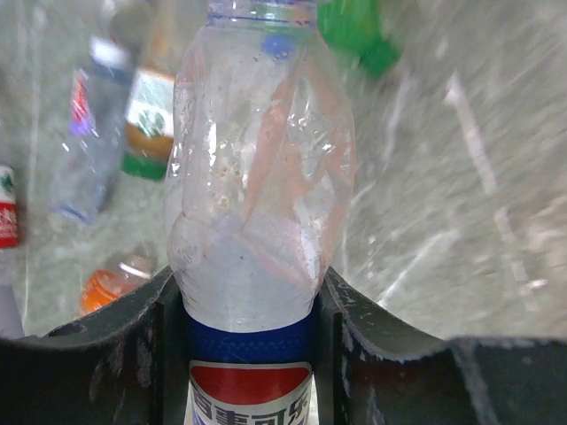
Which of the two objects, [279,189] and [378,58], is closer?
[279,189]

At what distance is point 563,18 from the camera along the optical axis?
0.957 ft

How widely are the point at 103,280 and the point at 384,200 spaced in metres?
0.268

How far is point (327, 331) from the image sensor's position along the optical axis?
88mm

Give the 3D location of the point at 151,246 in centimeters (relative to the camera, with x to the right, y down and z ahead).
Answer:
(-13.3, 3.5, 38.2)

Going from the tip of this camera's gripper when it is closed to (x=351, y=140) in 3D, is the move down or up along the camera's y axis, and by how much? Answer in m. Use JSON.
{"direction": "up", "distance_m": 0.080}

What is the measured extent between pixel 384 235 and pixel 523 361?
11.81 inches

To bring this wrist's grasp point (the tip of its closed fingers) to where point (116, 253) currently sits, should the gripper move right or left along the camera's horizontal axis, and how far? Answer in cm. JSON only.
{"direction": "left", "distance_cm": 16.4}

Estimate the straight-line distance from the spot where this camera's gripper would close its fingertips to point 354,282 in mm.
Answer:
202

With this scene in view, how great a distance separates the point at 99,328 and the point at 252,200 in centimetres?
4.7

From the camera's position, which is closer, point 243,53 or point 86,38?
point 243,53

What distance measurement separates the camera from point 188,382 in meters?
0.110

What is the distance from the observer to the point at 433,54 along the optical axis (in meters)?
0.315

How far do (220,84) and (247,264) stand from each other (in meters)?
0.048

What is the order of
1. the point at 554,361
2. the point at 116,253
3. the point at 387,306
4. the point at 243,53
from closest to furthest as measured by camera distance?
the point at 554,361, the point at 243,53, the point at 387,306, the point at 116,253

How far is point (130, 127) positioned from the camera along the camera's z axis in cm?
32.8

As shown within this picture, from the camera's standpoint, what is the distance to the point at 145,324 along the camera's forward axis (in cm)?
7.8

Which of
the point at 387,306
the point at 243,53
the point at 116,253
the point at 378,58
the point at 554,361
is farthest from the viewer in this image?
the point at 116,253

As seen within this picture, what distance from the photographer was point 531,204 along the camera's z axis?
0.299 meters

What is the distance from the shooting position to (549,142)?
0.969ft

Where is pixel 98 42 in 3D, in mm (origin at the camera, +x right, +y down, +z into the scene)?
(-171, -157, 346)

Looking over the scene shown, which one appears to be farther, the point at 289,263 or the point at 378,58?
the point at 378,58

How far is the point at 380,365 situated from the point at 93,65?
1.288ft

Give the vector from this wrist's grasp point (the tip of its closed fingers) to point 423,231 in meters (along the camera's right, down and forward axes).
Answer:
(0.126, -0.003, 0.170)

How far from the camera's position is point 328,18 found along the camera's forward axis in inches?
11.66

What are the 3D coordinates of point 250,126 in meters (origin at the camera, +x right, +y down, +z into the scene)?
(-0.009, -0.023, 0.100)
